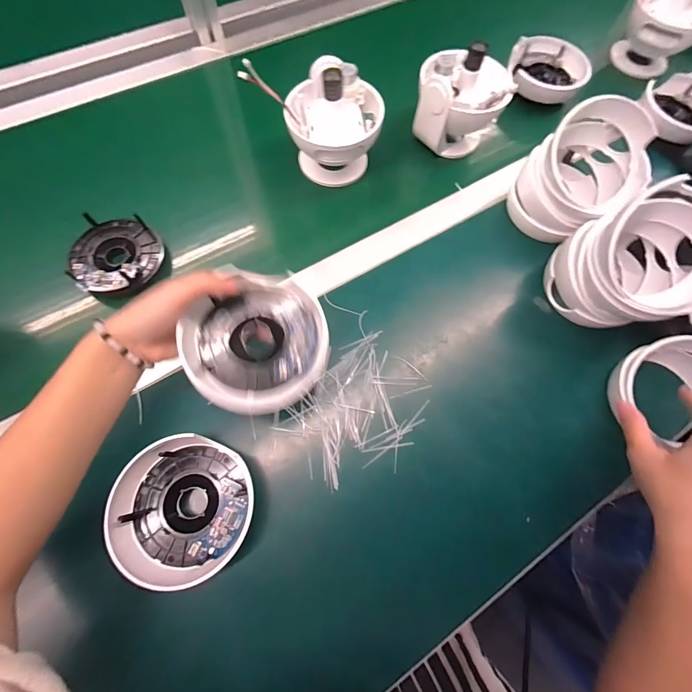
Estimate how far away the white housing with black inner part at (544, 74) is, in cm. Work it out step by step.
Edge pixels: (507, 68), (592, 68)
True size ≈ 13.3 cm
Size in pixels = 592 - 507 = 85 px
Focal length ≈ 330 px
Depth = focal length * true size / size in pixels = 330 * 13.3 / 85 = 51.6 cm
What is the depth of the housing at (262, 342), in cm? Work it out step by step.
Edge pixels: (176, 342), (329, 342)
True size ≈ 13.2 cm
Size in pixels = 329 - 176 = 153 px
Depth = focal length * true size / size in pixels = 330 * 13.2 / 153 = 28.5 cm
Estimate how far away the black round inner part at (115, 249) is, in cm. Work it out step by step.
Edge pixels: (68, 254), (166, 254)
True size ≈ 11.4 cm
Size in pixels = 166 - 68 = 98 px
Depth = focal length * true size / size in pixels = 330 * 11.4 / 98 = 38.4 cm
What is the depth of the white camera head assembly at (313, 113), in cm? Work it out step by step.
Edge pixels: (244, 58), (331, 187)
True size ≈ 19.7 cm
Size in pixels = sqrt((331 - 244)^2 + (187 - 58)^2) = 156 px
Depth = focal length * true size / size in pixels = 330 * 19.7 / 156 = 41.7 cm
